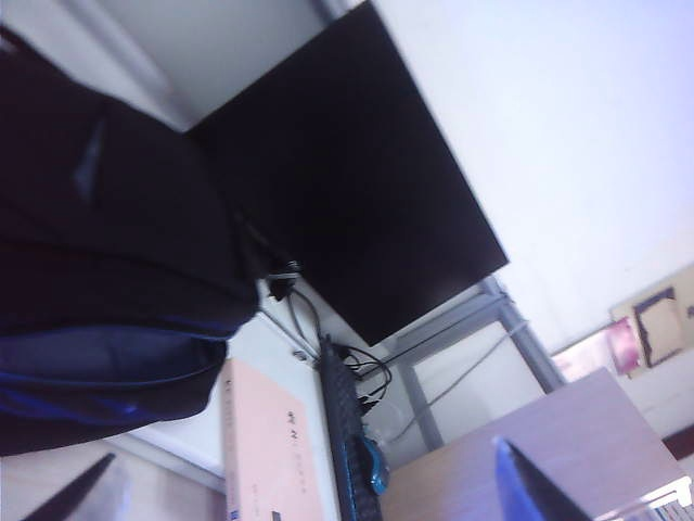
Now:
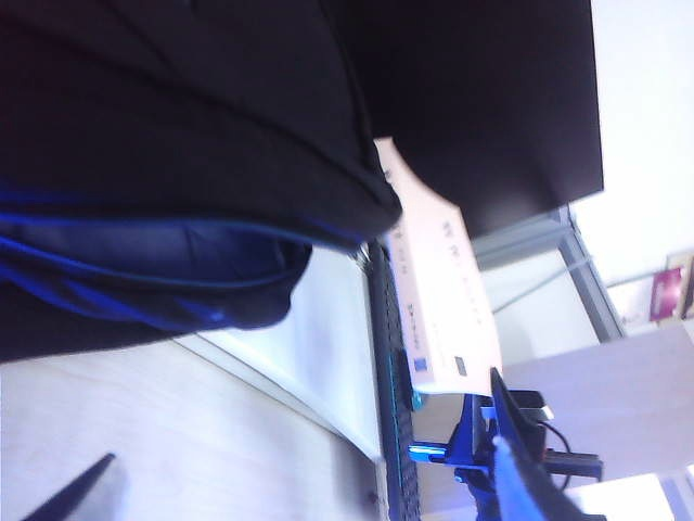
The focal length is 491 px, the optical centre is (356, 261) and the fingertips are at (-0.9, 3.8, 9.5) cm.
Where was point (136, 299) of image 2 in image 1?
[58, 398]
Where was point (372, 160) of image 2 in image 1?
[246, 270]
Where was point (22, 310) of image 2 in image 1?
out of view
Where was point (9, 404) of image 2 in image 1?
out of view
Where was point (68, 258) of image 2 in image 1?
[3, 371]
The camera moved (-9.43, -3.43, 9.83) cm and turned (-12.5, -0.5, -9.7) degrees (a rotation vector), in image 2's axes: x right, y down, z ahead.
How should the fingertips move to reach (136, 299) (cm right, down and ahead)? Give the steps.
Match in image 1: (58, 398)
Lens distortion: small
With the camera's turn undone = (58, 398) rotated by (12.5, 0.5, 9.7) degrees = (62, 238)
Disparity in x = 62 - 136 = -74 px
Pixels from centre = 62 - 356 = -294 px
Depth = (focal length · move right - pixels from centre · move ahead) / disparity = (491 · (-9.43) - (-294) · 9.83) / (-74) = (-4630.13 - (-2890.02)) / (-74) = -1740.11 / (-74) = 23.5 cm
Right of the camera = (x - centre x) · depth / focal length = (136 - 356) · 23.5 / 491 = -10.5 cm
Down from the camera = (y - centre y) · depth / focal length = (299 - 261) · 23.5 / 491 = 1.8 cm
From the fingertips = (right, down, depth) - fingertips = (-10.5, 1.8, 23.5) - (-0.9, 3.8, 9.5) = (-9.6, -2.0, 14.0) cm
Between the fingers? no
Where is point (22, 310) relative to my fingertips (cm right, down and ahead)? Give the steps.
Match in image 1: out of view, so can't triangulate
Depth by eye ≈ 23.7 cm
Right of the camera = (x - centre x) · depth / focal length = (22 - 356) · 23.7 / 491 = -16.1 cm
Down from the camera = (y - centre y) · depth / focal length = (310 - 261) · 23.7 / 491 = 2.4 cm
From the fingertips = (right, down, depth) - fingertips = (-16.1, 2.4, 23.7) - (-0.9, 3.8, 9.5) = (-15.2, -1.4, 14.2) cm
Between the fingers? no
